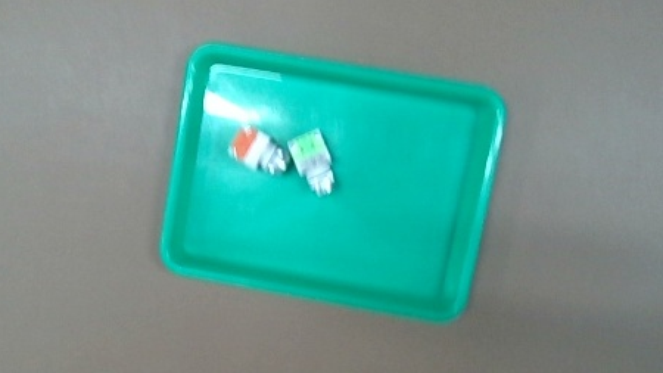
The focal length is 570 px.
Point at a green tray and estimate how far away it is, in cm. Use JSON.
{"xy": [388, 245], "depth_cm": 63.5}
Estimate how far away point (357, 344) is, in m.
0.65
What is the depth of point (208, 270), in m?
0.63
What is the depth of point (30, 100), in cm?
64.2
